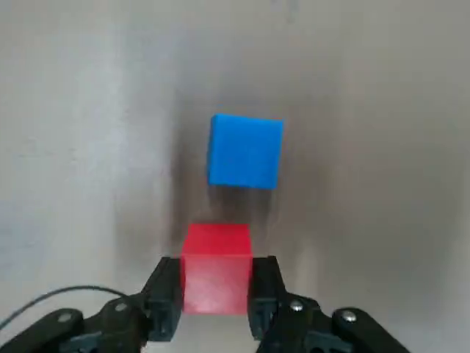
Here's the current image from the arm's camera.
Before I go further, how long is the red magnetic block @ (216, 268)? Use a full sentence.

Measured end to end, the red magnetic block @ (216, 268) is approximately 4.7 cm.

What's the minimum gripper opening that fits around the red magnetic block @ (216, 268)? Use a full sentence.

A grasp on the red magnetic block @ (216, 268) requires a jaw opening of about 3.1 cm.

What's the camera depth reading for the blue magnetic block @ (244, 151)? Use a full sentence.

From the lens, the blue magnetic block @ (244, 151) is about 14.0 cm away.

